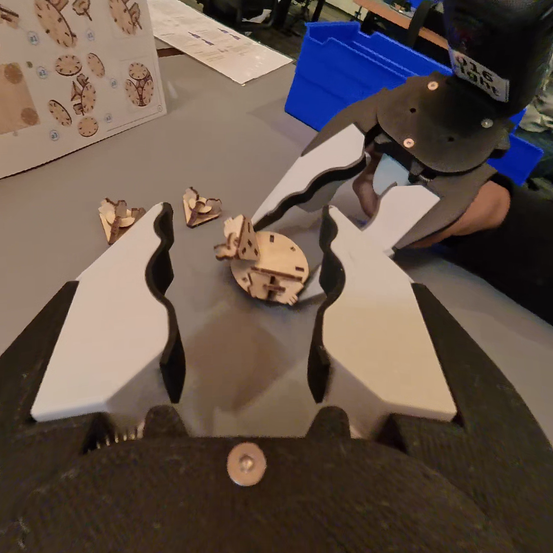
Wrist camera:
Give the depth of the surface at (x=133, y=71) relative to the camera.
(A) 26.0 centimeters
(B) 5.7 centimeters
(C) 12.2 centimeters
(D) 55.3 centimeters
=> (A)
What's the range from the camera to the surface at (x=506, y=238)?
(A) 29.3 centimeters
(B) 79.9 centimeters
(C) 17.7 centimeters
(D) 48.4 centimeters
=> (A)
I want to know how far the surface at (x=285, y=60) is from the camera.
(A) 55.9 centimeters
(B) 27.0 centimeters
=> (A)
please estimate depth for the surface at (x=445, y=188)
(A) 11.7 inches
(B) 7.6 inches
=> (B)
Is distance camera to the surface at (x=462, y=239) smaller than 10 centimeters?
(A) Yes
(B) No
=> (B)
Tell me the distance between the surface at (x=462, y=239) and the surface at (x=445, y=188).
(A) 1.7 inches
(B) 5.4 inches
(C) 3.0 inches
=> (B)
